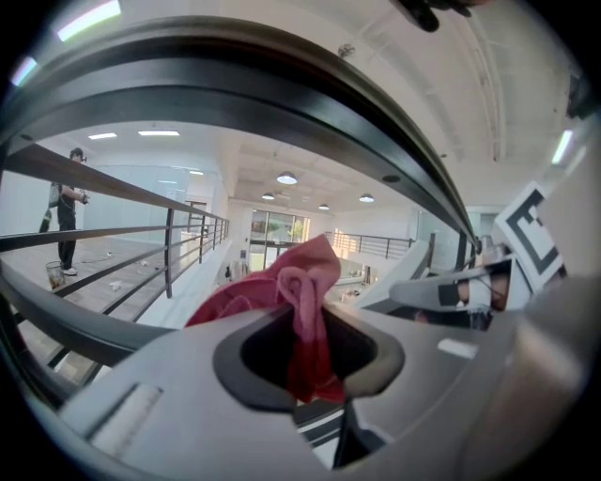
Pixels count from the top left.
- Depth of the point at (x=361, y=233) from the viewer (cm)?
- 627.7 cm
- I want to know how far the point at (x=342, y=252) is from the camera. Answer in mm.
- 6942 mm
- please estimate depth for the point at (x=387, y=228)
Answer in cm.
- 520.8 cm
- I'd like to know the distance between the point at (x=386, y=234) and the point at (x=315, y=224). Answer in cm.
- 411.3 cm
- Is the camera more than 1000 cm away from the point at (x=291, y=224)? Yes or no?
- No
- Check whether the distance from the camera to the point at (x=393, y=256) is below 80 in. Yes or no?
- No
